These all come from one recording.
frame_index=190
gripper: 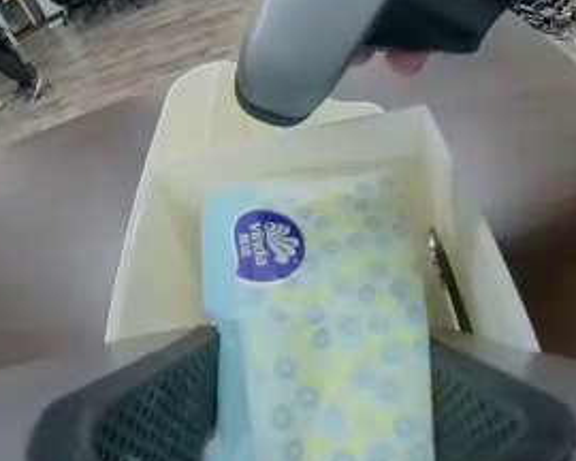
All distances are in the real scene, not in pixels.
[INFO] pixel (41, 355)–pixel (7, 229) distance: 172 millimeters
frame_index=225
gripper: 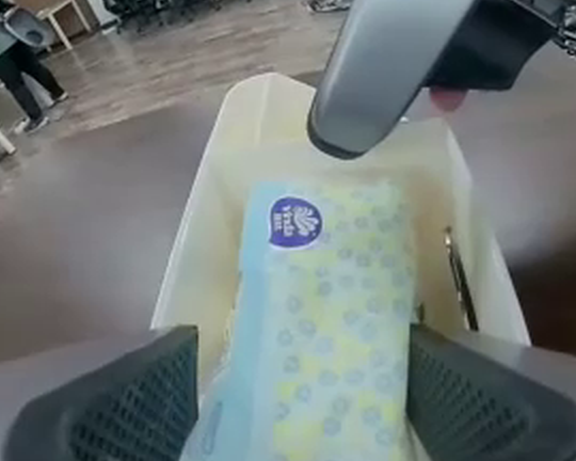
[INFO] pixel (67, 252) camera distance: 305 millimeters
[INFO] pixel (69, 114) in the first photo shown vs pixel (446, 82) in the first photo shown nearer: Pixel (446, 82) in the first photo shown
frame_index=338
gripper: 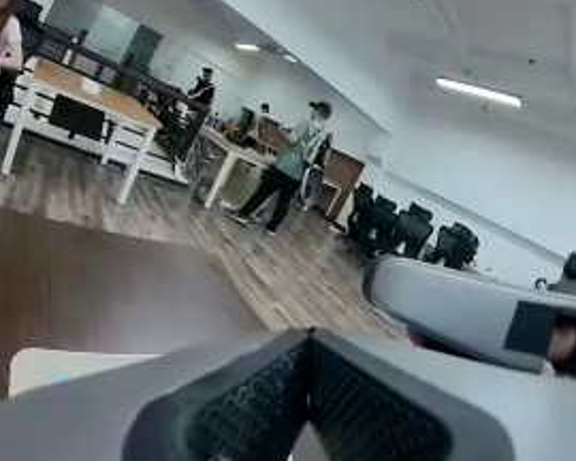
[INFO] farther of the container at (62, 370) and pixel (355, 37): Pixel (355, 37)
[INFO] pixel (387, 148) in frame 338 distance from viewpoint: 5697 millimeters
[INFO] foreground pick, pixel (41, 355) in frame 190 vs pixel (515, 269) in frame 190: Pixel (515, 269) in frame 190
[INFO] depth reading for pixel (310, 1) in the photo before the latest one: 2597 millimeters
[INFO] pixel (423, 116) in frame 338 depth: 5256 millimeters
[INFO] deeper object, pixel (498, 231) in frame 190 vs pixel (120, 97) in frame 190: Pixel (120, 97) in frame 190
